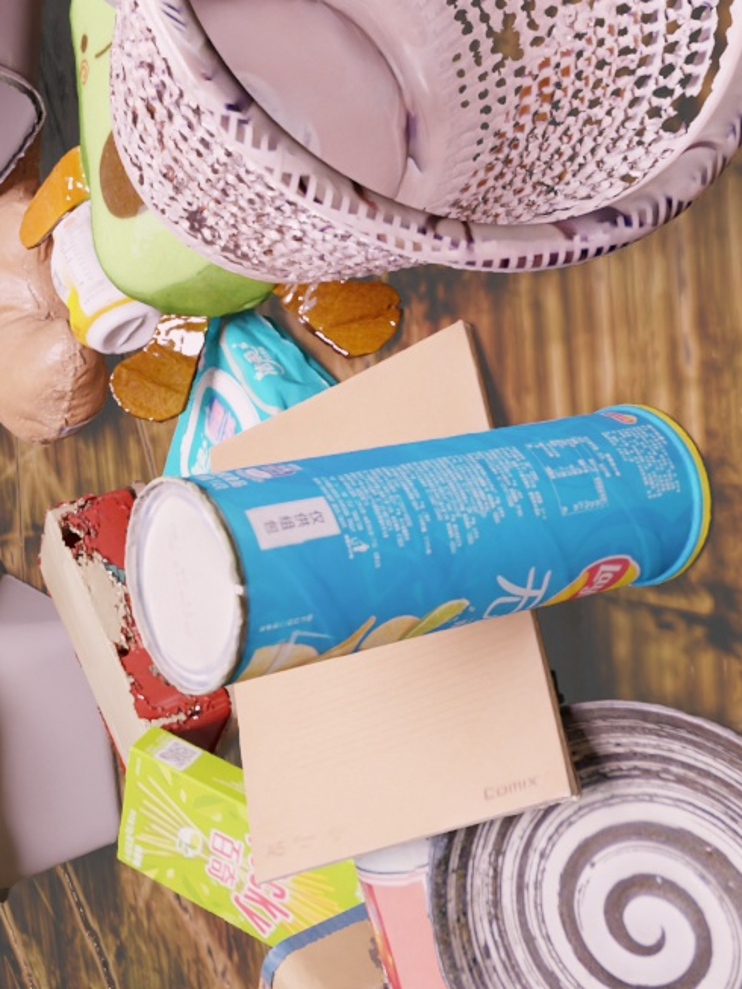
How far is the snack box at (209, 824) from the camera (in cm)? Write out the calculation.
Edges: (124, 773), (358, 905)
Physical span across the line of sight ≈ 14.5 cm
Span in the image = √((358 − 124)² + (905 − 773)²) = 269 px
Focal length ≈ 1390 px
Distance = focal length × physical span ÷ span in the image = 1390 × 14.5 ÷ 269 = 74.9 cm
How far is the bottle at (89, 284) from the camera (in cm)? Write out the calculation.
Edges: (62, 217), (145, 346)
Physical span across the line of sight ≈ 9.2 cm
Span in the image = √((145 − 62)² + (346 − 217)²) = 153 px
Distance = focal length × physical span ÷ span in the image = 1390 × 9.2 ÷ 153 = 83.6 cm
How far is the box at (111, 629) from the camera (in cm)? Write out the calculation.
Edges: (96, 494), (205, 750)
Physical span across the line of sight ≈ 17.0 cm
Span in the image = √((205 − 96)² + (750 − 494)²) = 278 px
Distance = focal length × physical span ÷ span in the image = 1390 × 17.0 ÷ 278 = 85.0 cm
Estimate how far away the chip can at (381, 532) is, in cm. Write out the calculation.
Edges: (130, 594), (709, 502)
Physical span across the line of sight ≈ 20.5 cm
Span in the image = √((709 − 130)² + (594 − 502)²) = 586 px
Distance = focal length × physical span ÷ span in the image = 1390 × 20.5 ÷ 586 = 48.6 cm
